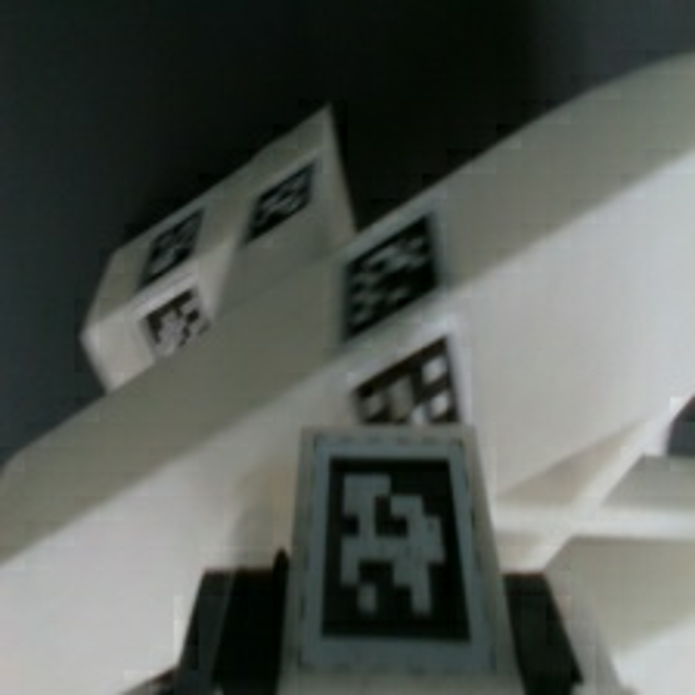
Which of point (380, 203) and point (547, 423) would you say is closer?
point (547, 423)

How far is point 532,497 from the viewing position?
0.121 m

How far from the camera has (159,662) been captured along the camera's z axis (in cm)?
12.4

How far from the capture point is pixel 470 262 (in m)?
0.100

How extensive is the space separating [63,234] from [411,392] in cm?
16.1

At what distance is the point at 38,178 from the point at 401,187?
140 mm

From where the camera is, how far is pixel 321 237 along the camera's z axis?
14.1cm

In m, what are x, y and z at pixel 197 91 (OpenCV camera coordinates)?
(-0.057, -0.052, 0.181)

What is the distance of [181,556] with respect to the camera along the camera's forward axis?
4.53 inches

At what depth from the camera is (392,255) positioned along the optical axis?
11.0cm

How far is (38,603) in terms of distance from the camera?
0.387ft

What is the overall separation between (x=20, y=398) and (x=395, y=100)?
0.180 m

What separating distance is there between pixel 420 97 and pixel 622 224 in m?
0.101

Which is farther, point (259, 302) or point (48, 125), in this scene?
point (48, 125)

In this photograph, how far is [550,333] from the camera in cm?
10.1

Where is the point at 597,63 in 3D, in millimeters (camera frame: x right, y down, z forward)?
(90, -57, 180)

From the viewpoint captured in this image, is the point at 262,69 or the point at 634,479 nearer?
the point at 634,479

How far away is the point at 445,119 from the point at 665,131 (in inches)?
3.80

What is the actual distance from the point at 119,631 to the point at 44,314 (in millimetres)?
121

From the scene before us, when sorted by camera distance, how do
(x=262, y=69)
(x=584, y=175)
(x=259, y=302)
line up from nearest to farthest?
(x=584, y=175) → (x=259, y=302) → (x=262, y=69)

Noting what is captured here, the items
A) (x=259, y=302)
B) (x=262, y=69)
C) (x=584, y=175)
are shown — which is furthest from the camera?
(x=262, y=69)

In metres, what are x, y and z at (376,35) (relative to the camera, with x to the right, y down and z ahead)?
(0.009, -0.062, 0.176)

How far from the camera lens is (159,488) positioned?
10.9cm
